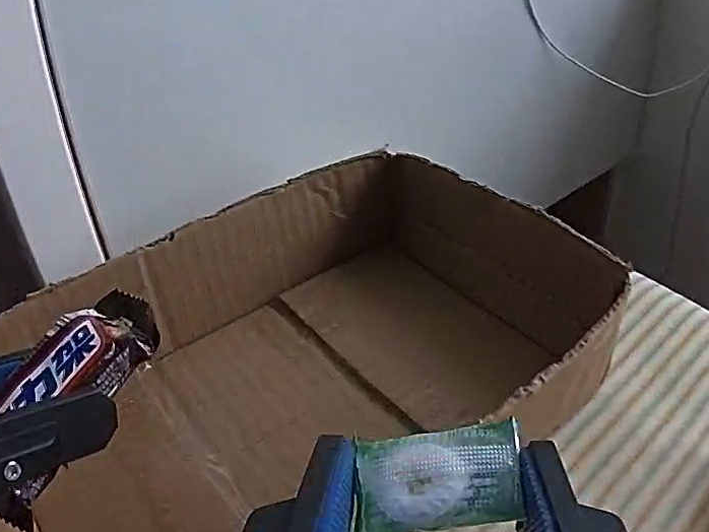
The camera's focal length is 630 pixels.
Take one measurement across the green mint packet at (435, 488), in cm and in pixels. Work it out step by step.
Actual size ≈ 1.9 cm
Endpoints: (427, 434), (441, 528)
Size in the image = √((441 - 427)² + (528 - 434)²) = 95 px
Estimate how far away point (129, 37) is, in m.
0.269
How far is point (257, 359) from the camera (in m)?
0.294
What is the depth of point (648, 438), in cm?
26.0
